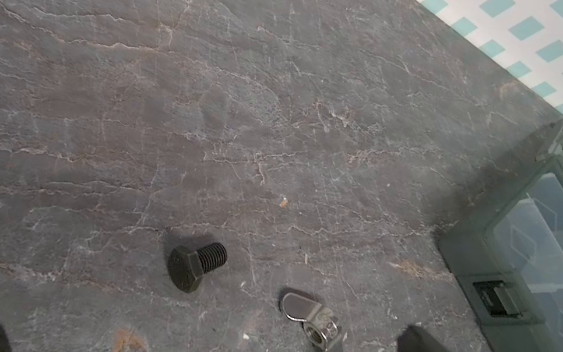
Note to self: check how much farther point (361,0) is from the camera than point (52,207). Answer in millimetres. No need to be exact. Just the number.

254

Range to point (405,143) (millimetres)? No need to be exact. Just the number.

415

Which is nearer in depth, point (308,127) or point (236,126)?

point (236,126)

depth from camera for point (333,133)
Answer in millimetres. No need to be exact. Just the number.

355

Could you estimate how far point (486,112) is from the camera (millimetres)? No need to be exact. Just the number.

536

